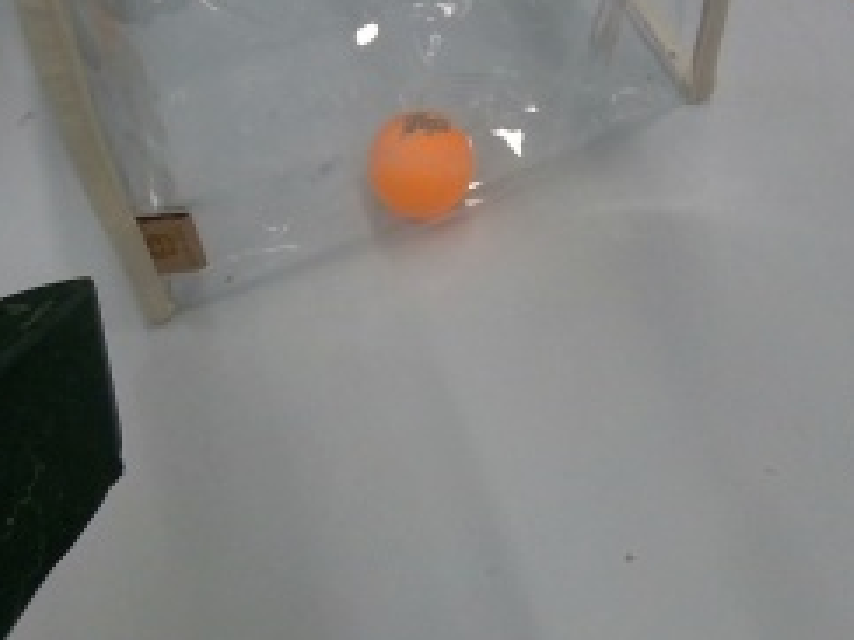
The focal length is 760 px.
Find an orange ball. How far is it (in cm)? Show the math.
Pixel: (425, 166)
Edge pixels: (421, 113), (421, 222)
Size in pixels = 222 - 113 = 109 px
Physical size ~ 4.2 cm
Distance = focal length * physical size / size in pixels = 760 * 4.2 / 109 = 29.3 cm
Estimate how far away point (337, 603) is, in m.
0.25
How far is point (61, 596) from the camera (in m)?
0.26
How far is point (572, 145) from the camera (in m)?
0.32
